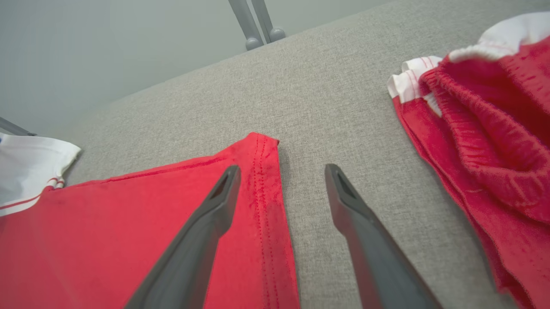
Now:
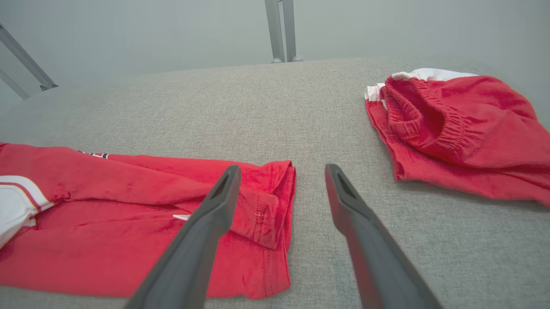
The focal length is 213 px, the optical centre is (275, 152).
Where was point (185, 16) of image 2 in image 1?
[125, 18]
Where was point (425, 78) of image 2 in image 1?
[516, 46]
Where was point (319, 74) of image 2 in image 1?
[304, 61]
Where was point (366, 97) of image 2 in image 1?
[393, 93]
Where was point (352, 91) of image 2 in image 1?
[363, 82]
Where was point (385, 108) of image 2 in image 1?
[436, 113]
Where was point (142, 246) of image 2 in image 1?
out of view
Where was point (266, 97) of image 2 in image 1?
[231, 125]
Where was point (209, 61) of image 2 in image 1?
[174, 62]
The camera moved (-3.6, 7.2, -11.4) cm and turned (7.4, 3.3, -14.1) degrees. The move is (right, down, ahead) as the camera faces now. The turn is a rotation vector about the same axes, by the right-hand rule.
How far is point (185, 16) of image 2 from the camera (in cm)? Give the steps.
Same point in image 1: (125, 18)
Lens distortion: too large to triangulate
Depth by eye ≈ 64.0 cm
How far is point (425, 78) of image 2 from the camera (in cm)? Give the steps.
Same point in image 1: (516, 46)
Lens distortion: too large to triangulate
Depth by eye ≈ 23.3 cm
